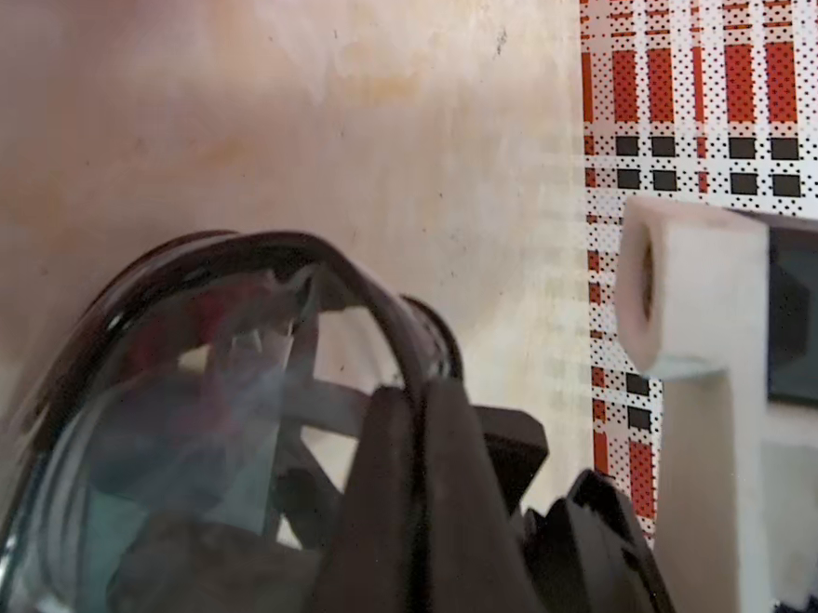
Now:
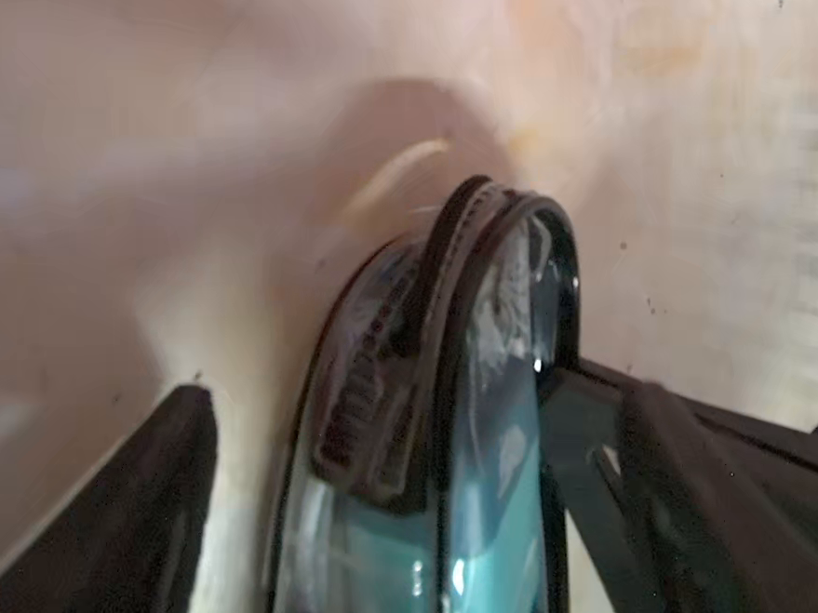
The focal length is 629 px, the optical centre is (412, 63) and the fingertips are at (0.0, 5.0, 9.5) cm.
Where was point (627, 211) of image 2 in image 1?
[344, 222]
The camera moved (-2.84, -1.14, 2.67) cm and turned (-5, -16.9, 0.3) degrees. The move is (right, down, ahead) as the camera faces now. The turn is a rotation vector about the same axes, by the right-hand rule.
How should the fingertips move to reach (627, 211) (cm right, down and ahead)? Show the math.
In image 1: (344, 222)
Lens distortion: small
With the camera's turn undone = (344, 222) rotated by (5, 16.9, -0.3) degrees = (532, 166)
Shift in x = 532 − 627 = -95 px
Pixels from centre = 532 − 412 = 120 px
Depth = (focal length × move right − pixels from centre × move ahead) / shift = (629 × (-2.84) − 120 × 2.67) / (-95) = (-1786.36 − 320.4) / (-95) = -2106.76 / (-95) = 22.2 cm
Right of the camera ≈ 7.6 cm
Down from the camera ≈ 4.9 cm
From the fingertips = (right, down, depth) − fingertips = (7.6, 4.9, 22.2) − (0.0, 5.0, 9.5) = (7.6, -0.1, 12.7) cm
Between the fingers? no
